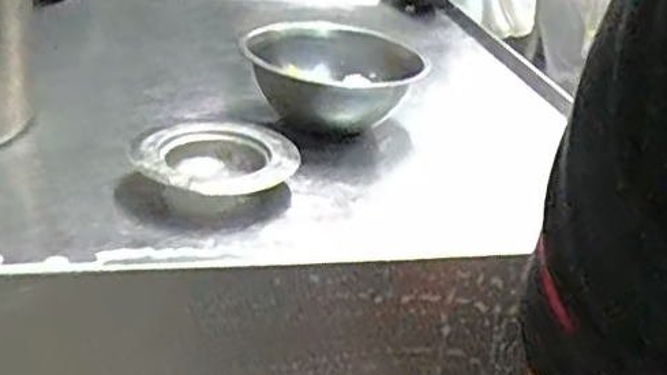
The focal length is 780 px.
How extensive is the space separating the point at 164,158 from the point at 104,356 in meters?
0.138

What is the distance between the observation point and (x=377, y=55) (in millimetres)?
700

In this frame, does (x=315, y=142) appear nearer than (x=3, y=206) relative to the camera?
No

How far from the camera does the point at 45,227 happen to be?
0.478 m

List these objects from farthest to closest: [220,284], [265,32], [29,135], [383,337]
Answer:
[265,32], [29,135], [383,337], [220,284]

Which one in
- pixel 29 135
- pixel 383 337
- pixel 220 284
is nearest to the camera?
pixel 220 284

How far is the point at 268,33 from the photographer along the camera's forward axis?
2.181 ft

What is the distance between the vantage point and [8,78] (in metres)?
0.574

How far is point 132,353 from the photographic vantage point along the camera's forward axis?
0.461 metres

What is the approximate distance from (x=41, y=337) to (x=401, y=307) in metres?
0.212

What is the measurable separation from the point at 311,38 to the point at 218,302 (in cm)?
29.7

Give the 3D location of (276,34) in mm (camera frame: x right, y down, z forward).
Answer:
(-49, -131, 671)

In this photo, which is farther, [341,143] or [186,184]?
[341,143]

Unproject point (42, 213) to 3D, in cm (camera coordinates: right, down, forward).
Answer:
(-17.9, 1.6, 49.3)

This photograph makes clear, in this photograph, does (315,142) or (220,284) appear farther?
(315,142)

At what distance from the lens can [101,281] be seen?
17.45 inches

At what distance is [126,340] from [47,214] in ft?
0.317

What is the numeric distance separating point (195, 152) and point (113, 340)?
0.503 ft

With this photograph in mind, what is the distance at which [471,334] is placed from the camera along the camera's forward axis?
1.719ft

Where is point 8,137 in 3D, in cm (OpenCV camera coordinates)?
(-23.4, -3.7, 57.7)

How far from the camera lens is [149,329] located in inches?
17.97

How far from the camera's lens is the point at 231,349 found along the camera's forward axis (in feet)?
1.567

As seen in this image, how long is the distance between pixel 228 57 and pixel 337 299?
1.291ft
